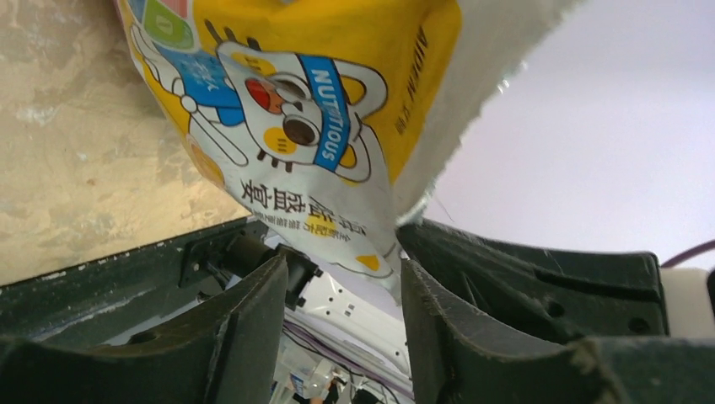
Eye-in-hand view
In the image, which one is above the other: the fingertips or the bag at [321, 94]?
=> The bag at [321, 94]
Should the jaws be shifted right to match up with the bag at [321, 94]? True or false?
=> False
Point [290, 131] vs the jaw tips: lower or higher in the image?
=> Higher
